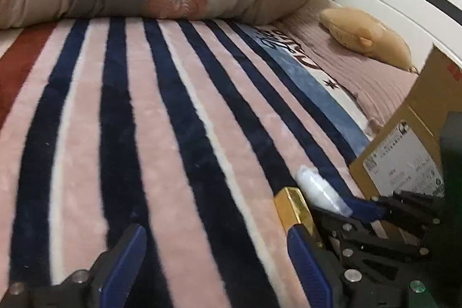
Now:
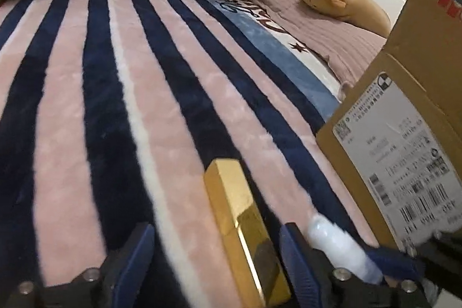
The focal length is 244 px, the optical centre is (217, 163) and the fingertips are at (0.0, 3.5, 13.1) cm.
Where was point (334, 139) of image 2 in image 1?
[363, 170]
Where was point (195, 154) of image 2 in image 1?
[266, 182]
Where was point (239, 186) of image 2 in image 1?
[303, 208]
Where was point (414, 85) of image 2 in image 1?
[426, 132]
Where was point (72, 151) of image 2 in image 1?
[176, 178]
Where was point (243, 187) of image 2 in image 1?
[305, 208]
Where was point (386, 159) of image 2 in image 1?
[403, 187]
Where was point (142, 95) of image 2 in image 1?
[220, 134]
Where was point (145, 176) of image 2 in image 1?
[235, 198]
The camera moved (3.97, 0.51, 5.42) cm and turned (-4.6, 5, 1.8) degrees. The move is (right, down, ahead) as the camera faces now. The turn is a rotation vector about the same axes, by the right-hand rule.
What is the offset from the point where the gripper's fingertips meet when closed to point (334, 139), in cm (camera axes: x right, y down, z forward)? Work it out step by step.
In image 1: (363, 170)
Lens distortion: too large to triangulate
Depth ≈ 19.6 cm
Right of the camera ≈ 10.3 cm
Down from the camera ≈ -2.1 cm
From the fingertips = (right, down, depth) - fingertips = (10.3, -2.1, 19.6) - (0.0, 3.5, 13.1) = (10.3, -5.6, 6.5) cm
If I closed now, would that point be between the fingertips? no
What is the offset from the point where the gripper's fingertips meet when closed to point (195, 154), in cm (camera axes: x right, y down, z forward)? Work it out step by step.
In image 1: (266, 182)
Lens distortion: small
Without the rotation = (266, 182) rotated by (4.6, -5, -1.8) degrees = (244, 161)
Shift in x = 244 - 195 = 49 px
Pixels from centre = 244 - 217 = 27 px
Depth = (focal length * move right - pixels from centre * move ahead) / shift = (244 * 3.97 - 27 * 5.42) / 49 = (968.68 - 146.34) / 49 = 822.34 / 49 = 16.8 cm
Right of the camera = (x - centre x) * depth / focal length = (195 - 217) * 16.8 / 244 = -1.5 cm
Down from the camera = (y - centre y) * depth / focal length = (154 - 163) * 16.8 / 244 = -0.6 cm
From the fingertips = (right, down, depth) - fingertips = (-1.5, -0.6, 16.8) - (0.0, 3.5, 13.1) = (-1.5, -4.1, 3.7) cm
If I closed now, would that point be between the fingertips? no
